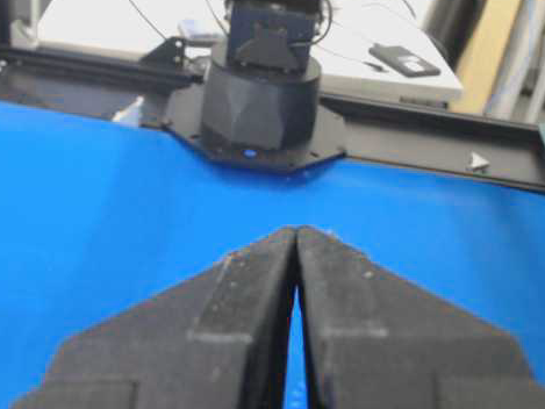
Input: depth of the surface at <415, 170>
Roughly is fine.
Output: The camera is 854 mm from the surface at <415, 170>.
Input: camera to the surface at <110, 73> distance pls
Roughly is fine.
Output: It's 941 mm away.
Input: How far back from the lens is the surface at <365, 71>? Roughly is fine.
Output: Its depth is about 1164 mm.
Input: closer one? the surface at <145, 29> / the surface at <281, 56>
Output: I'd say the surface at <281, 56>.
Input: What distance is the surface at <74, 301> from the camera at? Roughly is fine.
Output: The camera is 568 mm from the surface at <74, 301>.
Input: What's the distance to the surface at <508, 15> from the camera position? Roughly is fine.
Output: It's 2063 mm away.
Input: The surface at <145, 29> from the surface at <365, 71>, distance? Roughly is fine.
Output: Roughly 343 mm.
